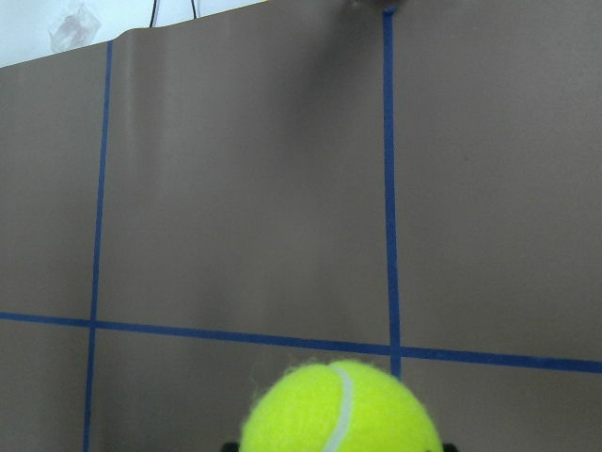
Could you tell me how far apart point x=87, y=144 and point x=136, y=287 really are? 8.8 in.
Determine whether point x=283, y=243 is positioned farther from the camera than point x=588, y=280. Yes.
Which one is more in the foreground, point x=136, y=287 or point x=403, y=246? Point x=403, y=246.
